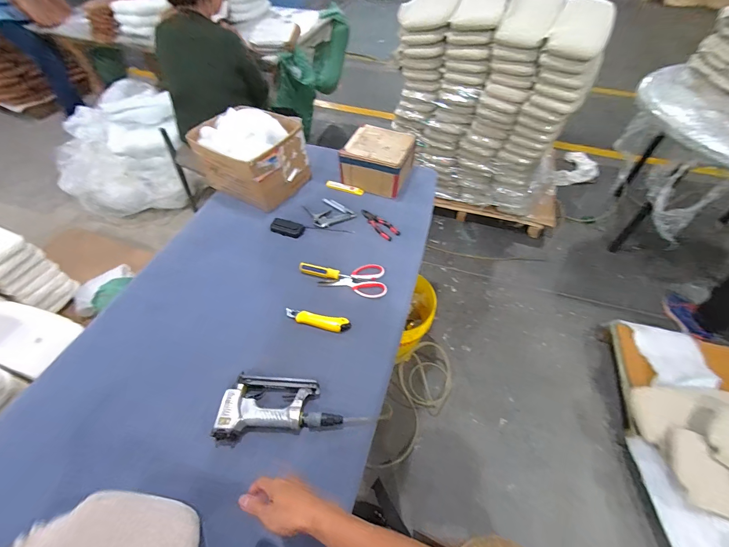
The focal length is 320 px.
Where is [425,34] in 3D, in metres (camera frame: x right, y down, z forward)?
(0.280, -1.098, 1.475)

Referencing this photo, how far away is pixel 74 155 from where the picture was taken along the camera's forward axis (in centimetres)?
202.2

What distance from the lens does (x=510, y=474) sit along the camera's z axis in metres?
1.271

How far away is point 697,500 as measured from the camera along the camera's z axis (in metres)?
1.071

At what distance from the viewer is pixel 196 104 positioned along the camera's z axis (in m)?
1.697

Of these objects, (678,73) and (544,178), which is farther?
(544,178)

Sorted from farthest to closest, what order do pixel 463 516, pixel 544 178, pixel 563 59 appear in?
pixel 544 178
pixel 563 59
pixel 463 516

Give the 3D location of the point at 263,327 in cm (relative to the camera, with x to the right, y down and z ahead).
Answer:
(-25.1, 13.5, 79.7)

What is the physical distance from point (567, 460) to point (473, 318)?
27.42 inches

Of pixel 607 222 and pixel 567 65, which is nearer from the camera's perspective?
pixel 567 65

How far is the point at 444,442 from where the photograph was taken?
1.334 meters

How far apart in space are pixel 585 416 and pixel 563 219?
1196 mm

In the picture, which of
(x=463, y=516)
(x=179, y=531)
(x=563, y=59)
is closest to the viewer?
(x=179, y=531)

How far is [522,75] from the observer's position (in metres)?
1.439

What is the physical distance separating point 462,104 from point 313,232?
1176 mm

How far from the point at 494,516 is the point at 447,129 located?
179.9 cm

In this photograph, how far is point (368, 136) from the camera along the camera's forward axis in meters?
1.103

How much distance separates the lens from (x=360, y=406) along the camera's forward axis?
0.732m

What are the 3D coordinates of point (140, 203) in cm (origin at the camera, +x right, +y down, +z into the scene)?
(-151.4, -47.3, 216.3)

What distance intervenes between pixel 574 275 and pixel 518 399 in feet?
3.410

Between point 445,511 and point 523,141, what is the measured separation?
5.533ft

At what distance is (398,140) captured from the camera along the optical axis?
1.097m

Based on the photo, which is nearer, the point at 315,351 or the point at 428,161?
the point at 315,351
